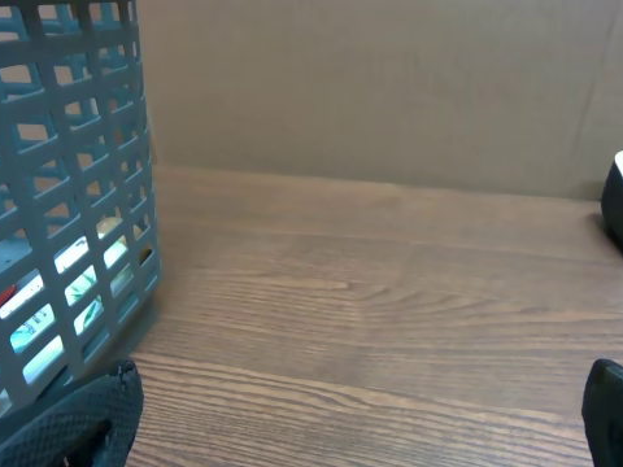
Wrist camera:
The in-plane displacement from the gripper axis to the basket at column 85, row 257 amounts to 15.5 cm to the left and 4.6 cm down.
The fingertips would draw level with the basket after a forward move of 13.9 cm.
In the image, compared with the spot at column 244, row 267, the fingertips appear lower.
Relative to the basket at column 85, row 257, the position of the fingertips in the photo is lower.
